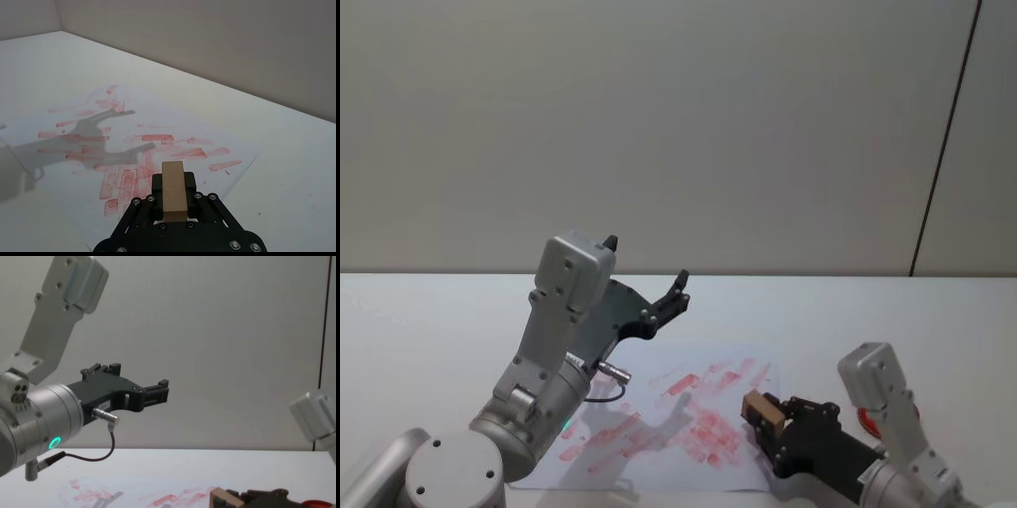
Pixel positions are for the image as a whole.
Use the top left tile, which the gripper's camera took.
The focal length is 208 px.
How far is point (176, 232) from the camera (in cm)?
10.5
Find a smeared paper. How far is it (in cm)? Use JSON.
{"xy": [173, 120], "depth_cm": 31.9}
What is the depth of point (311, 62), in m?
0.309
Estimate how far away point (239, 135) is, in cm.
29.6
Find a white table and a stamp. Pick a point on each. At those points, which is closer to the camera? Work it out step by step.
White table: at (294, 157), depth ≈ 26.4 cm
Stamp: at (173, 202), depth ≈ 14.2 cm
Depths: 14.2 < 26.4
Closer to the camera: stamp
